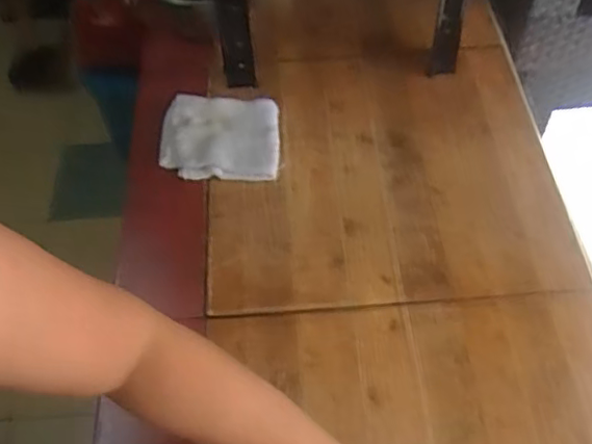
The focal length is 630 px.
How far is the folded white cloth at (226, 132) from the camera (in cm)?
78.1
